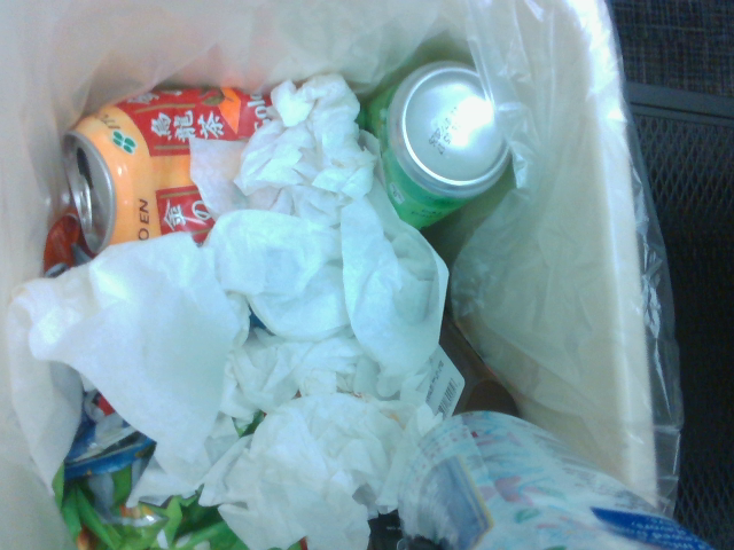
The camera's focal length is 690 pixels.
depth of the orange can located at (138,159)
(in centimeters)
about 32.2 centimeters
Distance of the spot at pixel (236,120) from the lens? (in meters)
about 0.348 meters
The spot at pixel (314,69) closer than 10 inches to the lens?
no
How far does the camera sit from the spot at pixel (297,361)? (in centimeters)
about 33.5 centimeters
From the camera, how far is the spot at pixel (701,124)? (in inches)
about 28.2 inches
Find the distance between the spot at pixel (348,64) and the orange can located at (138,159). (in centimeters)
about 11.0 centimeters
